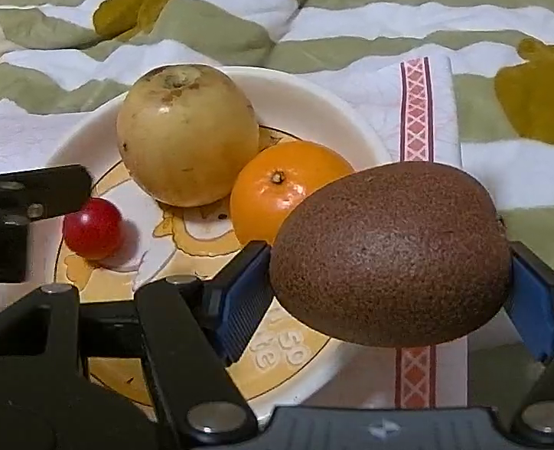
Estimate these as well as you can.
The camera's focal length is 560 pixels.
Q: I need the actual distance from the brown kiwi near (392, 255) to the cream plate near (352, 125), not the on-screen one.
A: Roughly 0.162 meters in a straight line.
Q: Tell me if the brown kiwi near (392, 255) is nearer to the camera than 0.2 meters.
A: yes
Q: What depth would a depth sensor at the camera report for the cream plate near (352, 125)?
A: Its depth is about 0.271 meters.
Q: Work out how far the red cherry tomato near (93, 228) is from the camera's viewpoint.
A: Roughly 0.279 meters from the viewpoint.
Q: Quick one: depth of the yellow apple near (187, 136)?
A: Around 0.258 meters.
Q: So how far away from us is the spot at pixel (161, 197) in this picture?
A: The depth is 0.281 meters.
Q: Which is closest to the camera between the spot at pixel (421, 290) and the spot at pixel (204, 143)?
A: The spot at pixel (421, 290) is nearer.
